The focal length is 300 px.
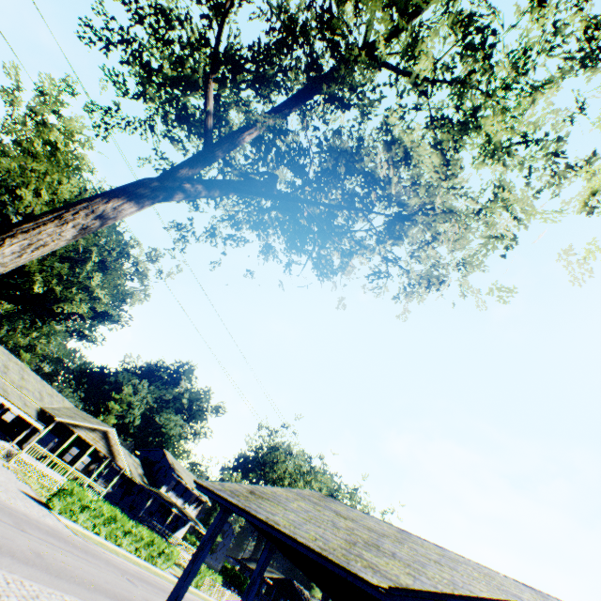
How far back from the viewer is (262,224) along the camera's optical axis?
15.0 meters

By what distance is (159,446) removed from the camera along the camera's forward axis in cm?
6475

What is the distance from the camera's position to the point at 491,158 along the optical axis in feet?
20.8

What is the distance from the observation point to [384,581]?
15.1ft

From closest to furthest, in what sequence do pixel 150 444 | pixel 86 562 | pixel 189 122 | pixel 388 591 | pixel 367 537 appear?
pixel 388 591 → pixel 189 122 → pixel 367 537 → pixel 86 562 → pixel 150 444

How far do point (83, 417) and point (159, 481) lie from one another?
21461 mm

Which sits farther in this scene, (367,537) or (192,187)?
(367,537)

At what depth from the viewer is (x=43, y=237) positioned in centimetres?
397

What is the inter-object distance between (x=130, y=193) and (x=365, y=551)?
7.80 m

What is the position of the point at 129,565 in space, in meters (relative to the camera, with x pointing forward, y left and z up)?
(21.94, 12.51, -19.37)

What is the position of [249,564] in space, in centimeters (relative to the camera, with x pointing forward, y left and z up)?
(6812, 1160, -5993)

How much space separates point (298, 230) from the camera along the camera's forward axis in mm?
10836

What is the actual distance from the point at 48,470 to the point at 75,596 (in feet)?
77.7

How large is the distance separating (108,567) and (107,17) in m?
26.9

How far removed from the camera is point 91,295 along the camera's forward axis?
24.0 meters

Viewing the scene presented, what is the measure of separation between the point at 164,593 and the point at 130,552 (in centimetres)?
727

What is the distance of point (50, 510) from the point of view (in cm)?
2097

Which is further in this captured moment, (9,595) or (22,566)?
(22,566)

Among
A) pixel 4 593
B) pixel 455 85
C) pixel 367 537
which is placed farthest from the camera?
pixel 4 593

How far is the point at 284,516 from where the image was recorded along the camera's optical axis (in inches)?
247

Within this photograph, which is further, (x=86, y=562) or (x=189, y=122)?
(x=86, y=562)

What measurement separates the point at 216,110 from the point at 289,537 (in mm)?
8085

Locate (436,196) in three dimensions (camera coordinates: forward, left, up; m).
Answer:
(8.55, -3.86, 2.95)
